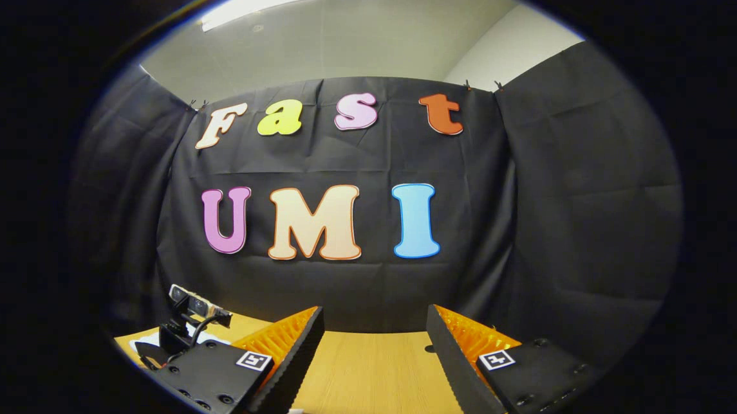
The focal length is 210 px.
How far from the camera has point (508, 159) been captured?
2.546ft

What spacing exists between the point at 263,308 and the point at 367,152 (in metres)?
0.87

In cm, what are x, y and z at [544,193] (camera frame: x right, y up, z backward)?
(67.7, 7.9, -57.9)

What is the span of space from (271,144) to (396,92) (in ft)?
2.15

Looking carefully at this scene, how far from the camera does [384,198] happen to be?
2.563ft

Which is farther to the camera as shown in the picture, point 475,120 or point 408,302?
point 475,120

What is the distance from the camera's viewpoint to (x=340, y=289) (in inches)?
28.06

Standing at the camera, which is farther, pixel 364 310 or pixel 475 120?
pixel 475 120

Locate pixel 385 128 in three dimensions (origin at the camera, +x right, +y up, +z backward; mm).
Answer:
(72, 388, -839)

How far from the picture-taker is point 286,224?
0.76 m

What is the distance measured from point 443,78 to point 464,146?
1.98m

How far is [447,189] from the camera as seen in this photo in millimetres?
766

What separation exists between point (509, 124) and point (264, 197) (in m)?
1.20

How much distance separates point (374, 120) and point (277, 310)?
1.02 m

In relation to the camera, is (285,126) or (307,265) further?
(285,126)

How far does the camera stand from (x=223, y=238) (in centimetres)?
73.8

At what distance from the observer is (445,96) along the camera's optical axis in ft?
2.84

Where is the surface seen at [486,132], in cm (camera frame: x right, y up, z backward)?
(55.0, 41.6, -80.0)

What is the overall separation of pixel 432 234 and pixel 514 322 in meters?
0.61

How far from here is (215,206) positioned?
0.76 metres

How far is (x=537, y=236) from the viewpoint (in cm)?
59.8
